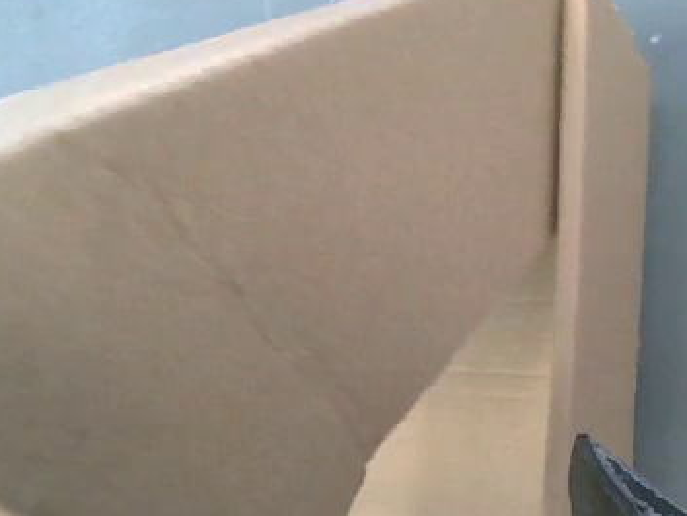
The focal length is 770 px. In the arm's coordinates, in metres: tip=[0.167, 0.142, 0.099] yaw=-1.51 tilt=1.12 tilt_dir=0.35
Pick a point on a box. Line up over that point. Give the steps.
Box: at (440, 335)
Where the gripper would land: (599, 466)
Error right in the image ≈ 0.008 m, ignoring height (the point only appears left of the landing spot because of the viewpoint)
Error up in the image ≈ 0.021 m
Image right, in the arm's axes = (cos(yaw), sin(yaw)) = (cos(-1.51), sin(-1.51)) = (0.061, -0.998)
Image up, in the arm's axes = (-sin(yaw), cos(yaw)) = (0.998, 0.061)
Move = error right × image right + error up × image up = 0.008 × (0.061, -0.998) + 0.021 × (0.998, 0.061) = (0.021, -0.007) m
Target = tip + move = (0.167, 0.142) + (0.021, -0.007) = (0.188, 0.135) m
Distance to move = √(0.021² + (-0.007)²) = 0.022 m
Lined up already (within 0.02 m)? 0.022 ≥ 0.02, so no
